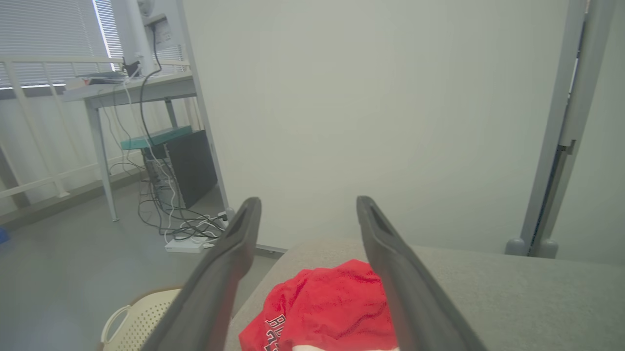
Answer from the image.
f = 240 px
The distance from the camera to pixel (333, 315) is 0.26 meters.
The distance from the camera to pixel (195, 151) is 1.73 meters.
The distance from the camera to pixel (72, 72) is 1.75 meters.
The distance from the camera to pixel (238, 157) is 0.85 meters.
